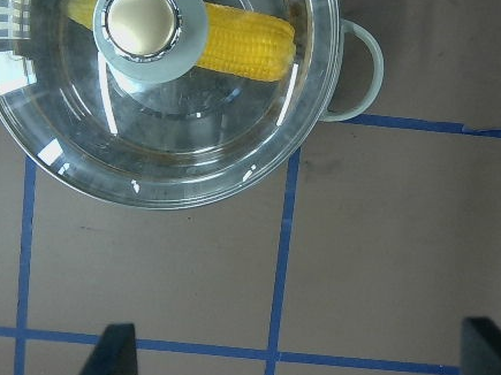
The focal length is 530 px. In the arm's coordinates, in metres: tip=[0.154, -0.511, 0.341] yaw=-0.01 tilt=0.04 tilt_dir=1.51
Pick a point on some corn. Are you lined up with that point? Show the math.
Corn: pixel (250, 45)
Where the gripper would land: (268, 176)
Offset right in the image: about -0.014 m
Offset up in the image: about 0.111 m
Image right, in the arm's axes = (cos(yaw), sin(yaw)) = (cos(-0.01), sin(-0.01)) = (1.000, -0.010)
Image up, in the arm's axes = (-sin(yaw), cos(yaw)) = (0.010, 1.000)
Move = offset right * image right + offset up * image up = -0.014 * (1.000, -0.010) + 0.111 * (0.010, 1.000) = (-0.013, 0.111) m
Target = tip + move = (0.154, -0.511) + (-0.013, 0.111) = (0.141, -0.400) m
Length of the move = sqrt((-0.013)^2 + 0.111^2) = 0.112 m
Lined up (within 0.02 m)? 0.112 >= 0.02, so no
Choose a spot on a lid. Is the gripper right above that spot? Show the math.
Lid: pixel (158, 45)
Where the gripper would land: (268, 176)
Offset right in the image: about -0.064 m
Offset up in the image: about 0.100 m
Image right, in the arm's axes = (cos(yaw), sin(yaw)) = (cos(-0.01), sin(-0.01)) = (1.000, -0.010)
Image up, in the arm's axes = (-sin(yaw), cos(yaw)) = (0.010, 1.000)
Move = offset right * image right + offset up * image up = -0.064 * (1.000, -0.010) + 0.100 * (0.010, 1.000) = (-0.063, 0.101) m
Target = tip + move = (0.154, -0.511) + (-0.063, 0.101) = (0.091, -0.410) m
Length of the move = sqrt((-0.063)^2 + 0.101^2) = 0.119 m
Lined up (within 0.02 m)? 0.119 >= 0.02, so no
